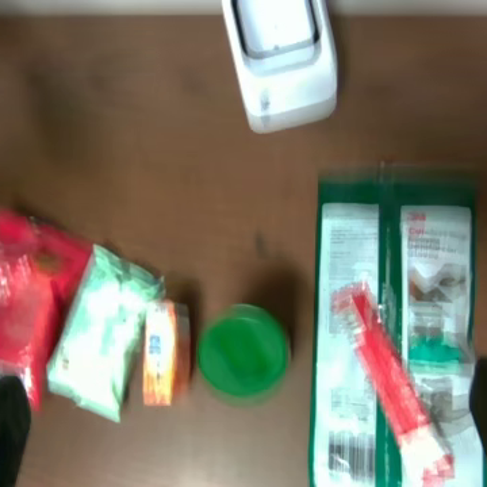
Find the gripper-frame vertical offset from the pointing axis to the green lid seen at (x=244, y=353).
Down 13.6 cm
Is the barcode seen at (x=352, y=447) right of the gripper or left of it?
Right
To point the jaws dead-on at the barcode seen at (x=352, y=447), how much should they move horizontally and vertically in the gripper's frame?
Right 9.1 cm / down 22.6 cm
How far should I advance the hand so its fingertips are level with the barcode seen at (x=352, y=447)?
18.1 cm
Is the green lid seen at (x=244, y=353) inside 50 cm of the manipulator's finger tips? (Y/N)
Y
